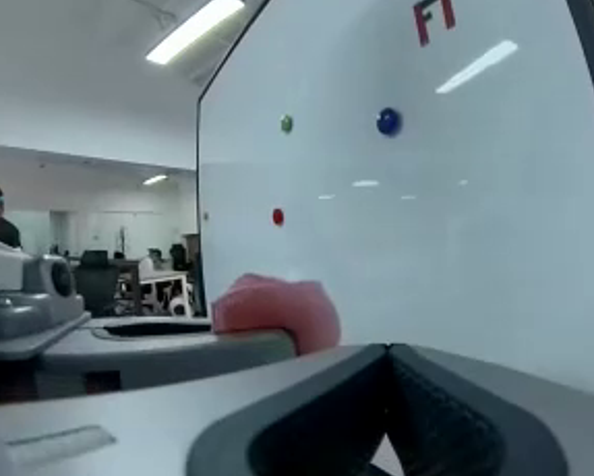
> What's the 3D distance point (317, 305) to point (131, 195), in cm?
~810.1 centimetres
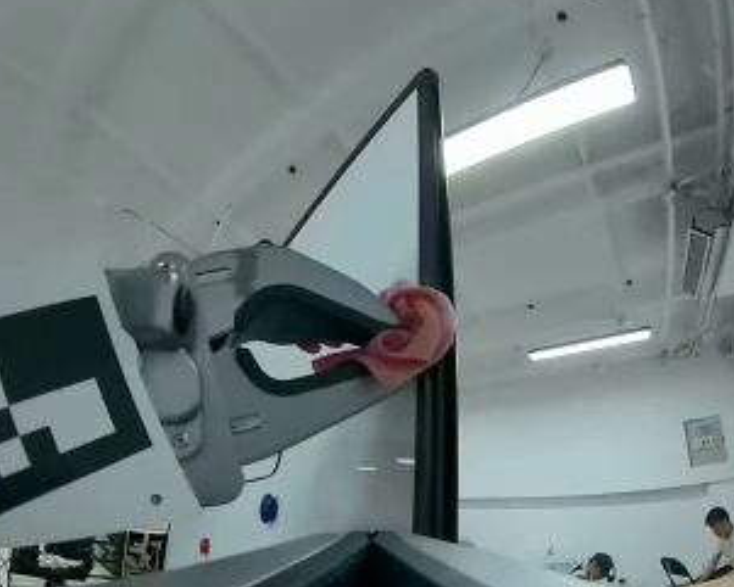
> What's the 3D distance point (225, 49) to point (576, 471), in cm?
~557.0 centimetres
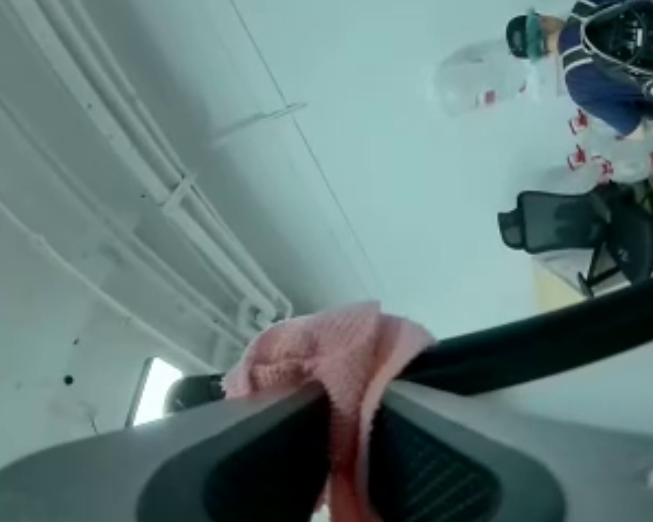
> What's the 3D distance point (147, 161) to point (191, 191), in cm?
~31.6 centimetres
